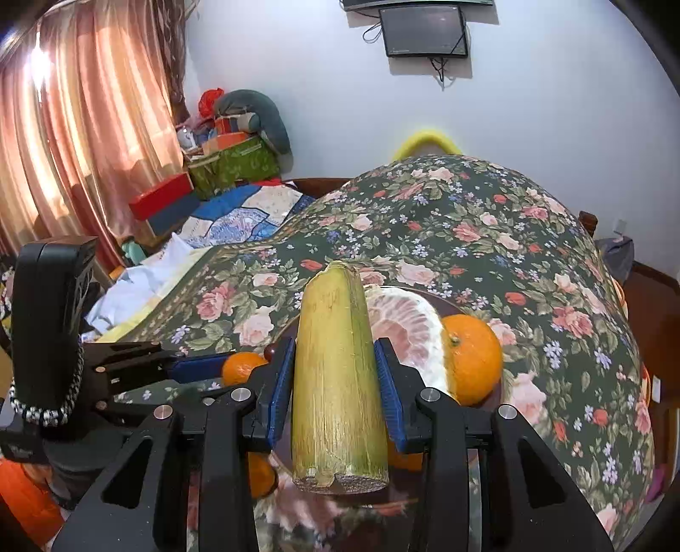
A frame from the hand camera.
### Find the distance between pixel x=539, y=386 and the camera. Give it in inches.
Approx. 6.1 inches

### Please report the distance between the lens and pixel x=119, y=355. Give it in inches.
Approx. 5.1 inches

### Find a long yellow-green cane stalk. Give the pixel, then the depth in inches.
x=335, y=374, 3.8 inches

